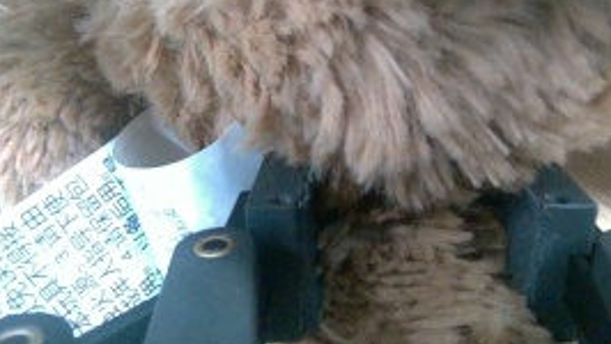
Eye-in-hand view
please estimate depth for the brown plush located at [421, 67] That's 7cm.
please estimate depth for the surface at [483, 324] That's 8cm.
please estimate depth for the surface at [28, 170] That's 13cm.
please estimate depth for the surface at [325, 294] That's 9cm.
